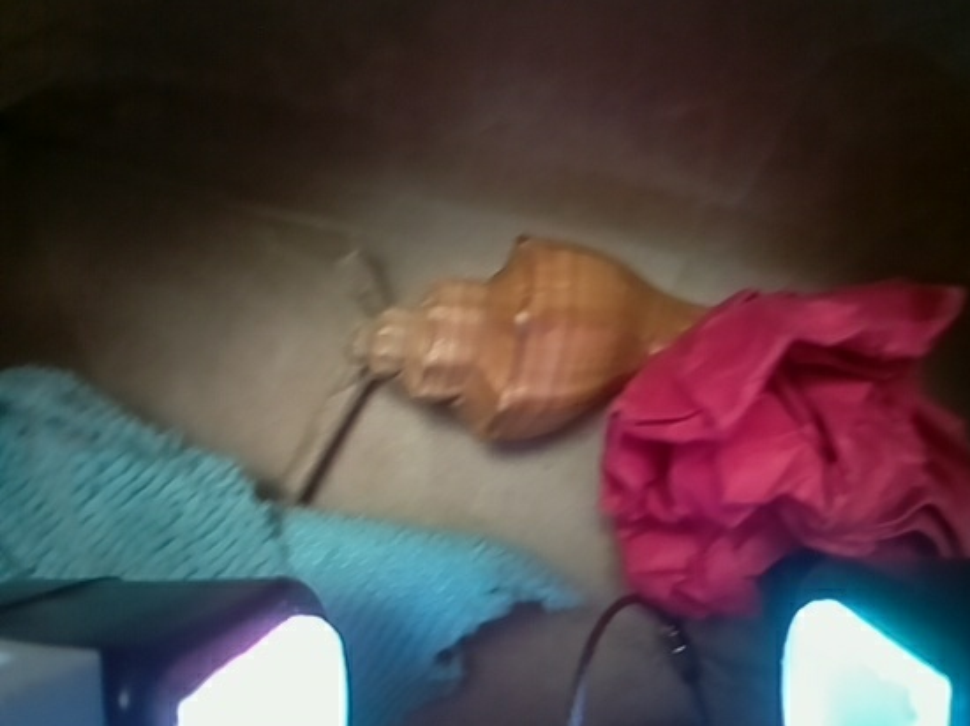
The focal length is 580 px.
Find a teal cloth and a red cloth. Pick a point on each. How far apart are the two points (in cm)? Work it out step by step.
Teal cloth: at (108, 494), depth ≈ 8.3 cm
Red cloth: at (782, 430), depth ≈ 7.0 cm
Gap in the image plane ≈ 9.4 cm
Depth gap = 8.3 - 7.0 = 1.3 cm
Total distance = √(gap in the image plane² + depth gap²) = √(9.4² + 1.3²) = 9.5 cm
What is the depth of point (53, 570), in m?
0.08
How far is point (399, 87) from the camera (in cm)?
10.1
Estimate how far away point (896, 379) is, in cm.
7.5
